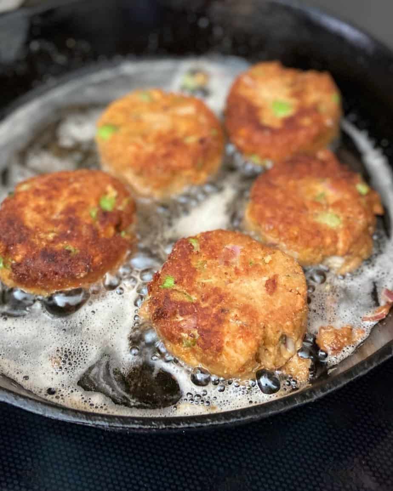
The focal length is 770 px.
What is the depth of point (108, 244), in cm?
37.4
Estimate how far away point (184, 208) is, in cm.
41.1
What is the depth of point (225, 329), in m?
0.333
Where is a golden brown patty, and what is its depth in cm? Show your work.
Position in the image: (228, 304)
Edges: (149, 285), (305, 323)
Size in the image = √((305 - 149)² + (323 - 285)²) = 161 px
Real size ≈ 7.2 cm
Distance from the camera = focal length × real size / size in the image = 770 × 7.2 / 161 = 34.4 cm
